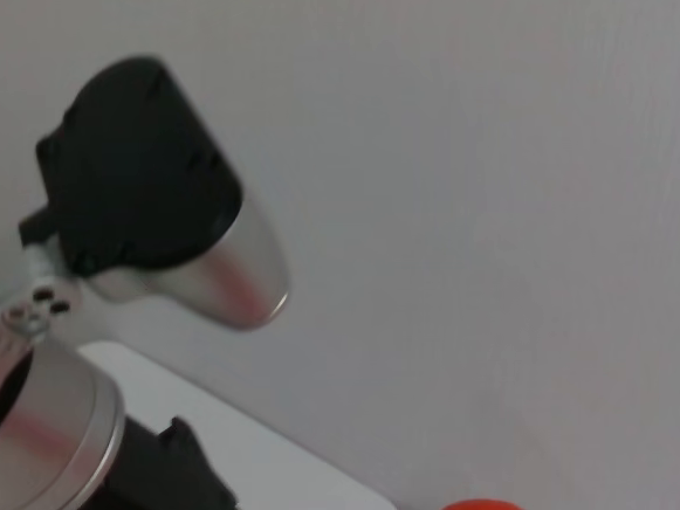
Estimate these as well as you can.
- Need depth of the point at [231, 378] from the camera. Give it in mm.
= 676
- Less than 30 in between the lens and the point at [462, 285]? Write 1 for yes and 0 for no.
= 1
